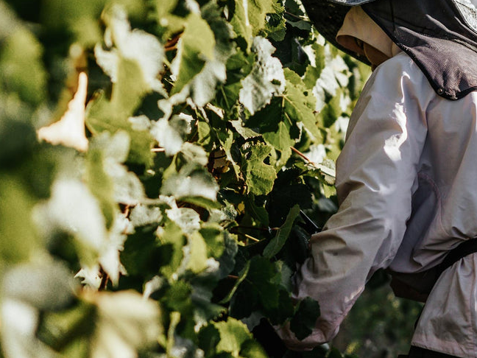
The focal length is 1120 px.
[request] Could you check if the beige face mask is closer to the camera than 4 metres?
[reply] Yes
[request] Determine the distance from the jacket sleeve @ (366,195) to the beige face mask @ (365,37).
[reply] 0.36 metres
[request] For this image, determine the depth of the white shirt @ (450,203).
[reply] 1.90 metres
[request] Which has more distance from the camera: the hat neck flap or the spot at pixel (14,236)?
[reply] The hat neck flap
